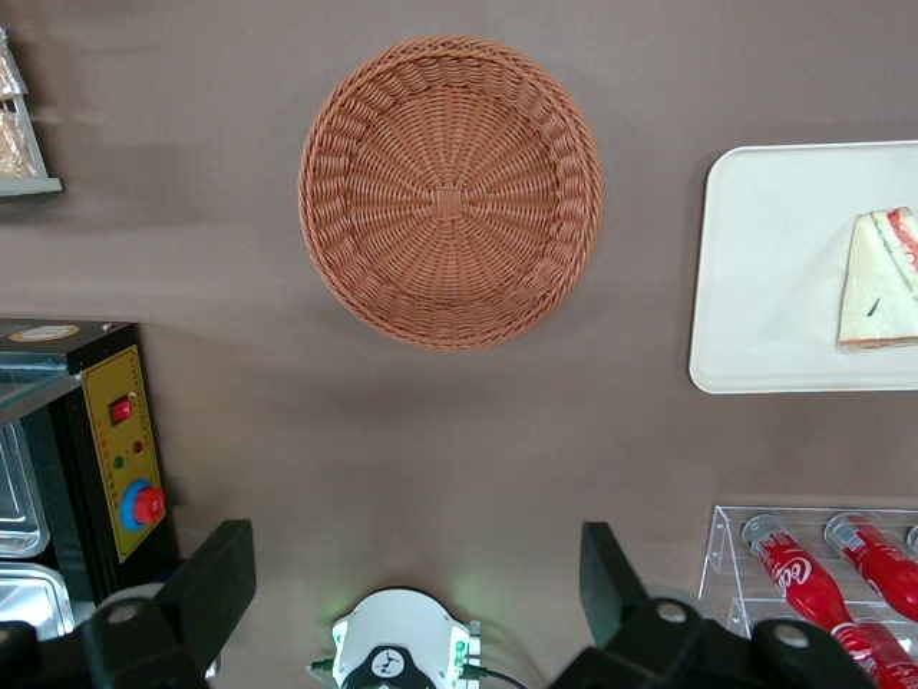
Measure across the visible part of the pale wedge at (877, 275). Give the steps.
Real span ~ 14.3 cm
Edge pixels: (877, 211), (877, 346)
Apparent span = 346 - 211 = 135 px
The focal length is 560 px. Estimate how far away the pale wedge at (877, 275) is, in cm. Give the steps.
Depth = focal length * real span / apparent span = 560 * 14.3 / 135 = 59.3 cm
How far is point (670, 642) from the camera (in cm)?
9.7
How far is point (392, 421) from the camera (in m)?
0.668
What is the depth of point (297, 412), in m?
0.670
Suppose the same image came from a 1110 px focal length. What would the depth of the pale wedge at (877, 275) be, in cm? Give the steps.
Depth = focal length * real span / apparent span = 1110 * 14.3 / 135 = 117.6 cm
